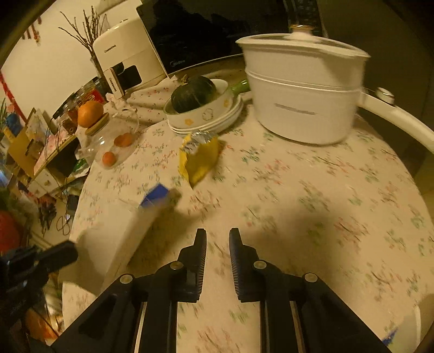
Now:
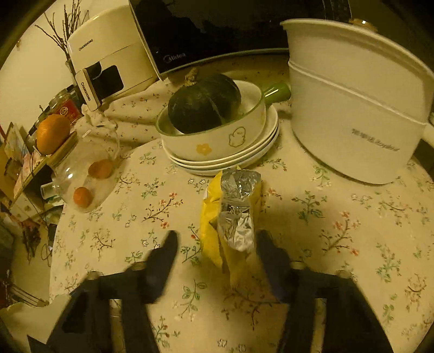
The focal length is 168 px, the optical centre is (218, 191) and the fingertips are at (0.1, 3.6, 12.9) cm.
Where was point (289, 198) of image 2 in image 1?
[238, 150]
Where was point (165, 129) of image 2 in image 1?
[169, 111]
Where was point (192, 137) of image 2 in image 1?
[181, 114]
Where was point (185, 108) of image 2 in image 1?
[179, 99]
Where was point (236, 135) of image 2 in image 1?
[206, 113]
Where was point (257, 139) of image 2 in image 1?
[221, 115]
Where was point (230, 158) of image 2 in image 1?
[203, 126]
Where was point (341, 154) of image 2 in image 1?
[276, 122]
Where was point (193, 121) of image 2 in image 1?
[184, 106]
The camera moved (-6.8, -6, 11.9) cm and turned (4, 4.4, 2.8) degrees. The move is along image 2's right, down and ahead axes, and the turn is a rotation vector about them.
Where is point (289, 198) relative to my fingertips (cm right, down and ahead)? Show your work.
Match in image 1: (238, 150)
Lens distortion: small
Without the rotation = (238, 150) rotated by (-4, -4.4, -2.8) degrees = (223, 162)
Parallax in x = 223 − 289 = -66 px
Pixels from centre = 223 − 218 = 5 px
Depth = (focal length × move right − pixels from centre × move ahead) ÷ parallax = (168 × (-6.8) − 5 × 11.9) ÷ (-66) = (-1142.4 − 59.5) ÷ (-66) = -1201.9 ÷ (-66) = 18.2 cm
Right of the camera ≈ 8.2 cm
Down from the camera ≈ 0.9 cm
From the fingertips = (right, down, depth) − fingertips = (8.2, 0.9, 18.2) − (0.1, 3.6, 12.9) = (8.1, -2.7, 5.3) cm
If I closed now, would that point be between the fingertips? no
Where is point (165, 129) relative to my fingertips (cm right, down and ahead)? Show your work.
Match in image 1: (169, 111)
Lens distortion: too large to triangulate
Depth ≈ 20.7 cm
Right of the camera ≈ -7.1 cm
Down from the camera ≈ -8.2 cm
From the fingertips = (right, down, depth) − fingertips = (-7.1, -8.2, 20.7) − (0.1, 3.6, 12.9) = (-7.2, -11.8, 7.8) cm
If I closed now, would that point be between the fingertips? no
